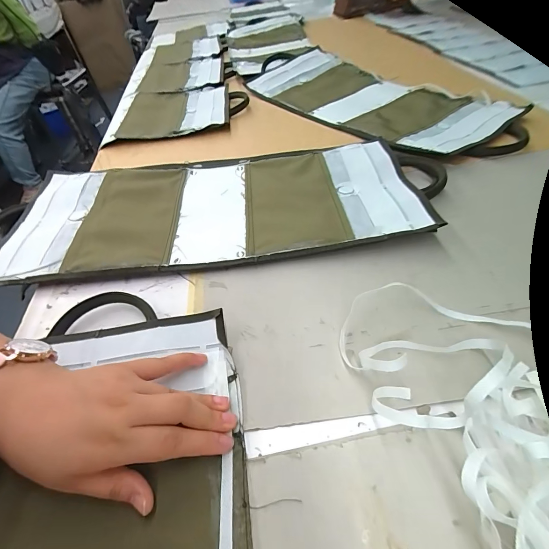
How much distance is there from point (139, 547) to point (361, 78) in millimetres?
873

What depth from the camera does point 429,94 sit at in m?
0.646

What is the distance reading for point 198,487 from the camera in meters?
0.223

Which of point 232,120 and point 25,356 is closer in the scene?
point 25,356

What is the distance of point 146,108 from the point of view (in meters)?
0.801

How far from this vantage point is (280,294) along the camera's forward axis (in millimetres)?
339

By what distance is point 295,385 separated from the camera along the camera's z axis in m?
0.274

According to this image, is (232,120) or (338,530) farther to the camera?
(232,120)

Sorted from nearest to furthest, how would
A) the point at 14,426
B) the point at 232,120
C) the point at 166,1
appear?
1. the point at 14,426
2. the point at 232,120
3. the point at 166,1

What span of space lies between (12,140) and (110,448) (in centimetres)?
229.2

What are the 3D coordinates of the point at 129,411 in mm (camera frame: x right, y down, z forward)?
(-97, 91, 217)

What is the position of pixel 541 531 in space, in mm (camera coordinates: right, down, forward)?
(137, 132, 167)

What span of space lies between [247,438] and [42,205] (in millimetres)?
434

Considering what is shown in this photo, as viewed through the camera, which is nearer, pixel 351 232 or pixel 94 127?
pixel 351 232

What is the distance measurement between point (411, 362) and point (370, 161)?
0.305m

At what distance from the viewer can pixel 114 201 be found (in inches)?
18.04

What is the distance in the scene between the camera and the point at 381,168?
0.454m

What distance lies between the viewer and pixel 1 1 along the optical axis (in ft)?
5.562

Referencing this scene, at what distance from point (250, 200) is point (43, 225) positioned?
0.914 ft

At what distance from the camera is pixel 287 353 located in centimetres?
29.5

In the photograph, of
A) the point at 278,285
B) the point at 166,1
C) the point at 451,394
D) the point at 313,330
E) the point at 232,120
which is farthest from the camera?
the point at 166,1

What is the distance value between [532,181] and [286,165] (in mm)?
365

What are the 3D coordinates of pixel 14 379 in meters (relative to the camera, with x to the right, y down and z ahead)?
(-0.178, 0.072, 0.222)
